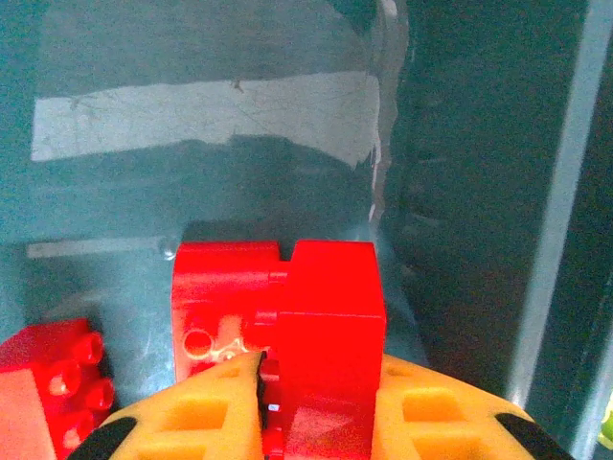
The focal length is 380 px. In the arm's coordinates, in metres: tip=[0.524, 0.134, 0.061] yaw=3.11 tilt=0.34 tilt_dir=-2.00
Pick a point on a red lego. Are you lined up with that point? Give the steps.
Red lego: pixel (56, 398)
Spot straight below the gripper: (314, 372)
Gap right in the image ~ -0.068 m
Gap up in the image ~ -0.009 m
Image right, in the arm's axes = (cos(yaw), sin(yaw)) = (cos(3.11), sin(3.11)) = (-1.000, 0.032)
Image up, in the arm's axes = (-sin(yaw), cos(yaw)) = (-0.032, -1.000)
Move = gap right * image right + gap up * image up = -0.068 * (-1.000, 0.032) + (-0.009) * (-0.032, -1.000) = (0.068, 0.007) m
New position = tip + move = (0.524, 0.134) + (0.068, 0.007) = (0.592, 0.141) m
Length of the move = sqrt(0.068**2 + 0.007**2) = 0.068 m
Lined up (within 0.02 m)? 0.068 >= 0.02, so no
